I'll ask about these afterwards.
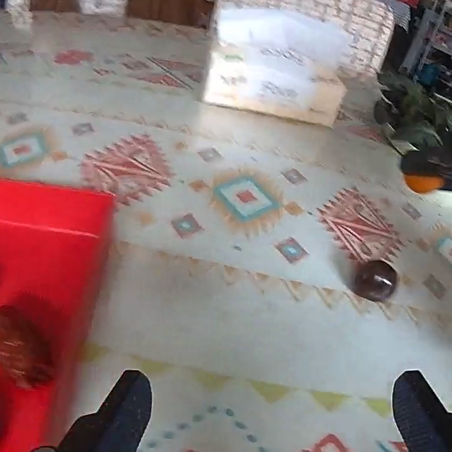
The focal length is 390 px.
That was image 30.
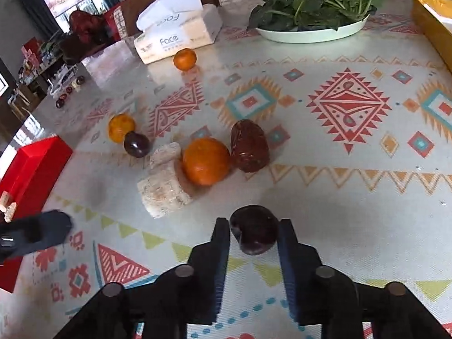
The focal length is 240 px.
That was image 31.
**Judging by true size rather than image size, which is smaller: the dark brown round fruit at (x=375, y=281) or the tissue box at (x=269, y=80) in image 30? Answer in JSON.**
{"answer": "dark brown round fruit"}

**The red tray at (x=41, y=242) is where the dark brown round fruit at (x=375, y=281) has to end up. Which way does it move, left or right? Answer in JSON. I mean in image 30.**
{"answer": "left"}

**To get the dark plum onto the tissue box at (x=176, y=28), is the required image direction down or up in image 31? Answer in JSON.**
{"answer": "up"}

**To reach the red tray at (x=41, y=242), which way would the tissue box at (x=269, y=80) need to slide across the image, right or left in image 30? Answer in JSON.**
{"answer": "left"}

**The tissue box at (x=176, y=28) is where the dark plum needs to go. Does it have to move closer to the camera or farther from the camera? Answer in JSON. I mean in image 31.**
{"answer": "farther"}

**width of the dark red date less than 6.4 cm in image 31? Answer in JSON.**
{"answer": true}

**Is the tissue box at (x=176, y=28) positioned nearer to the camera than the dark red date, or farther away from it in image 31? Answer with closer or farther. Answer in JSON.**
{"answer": "farther"}

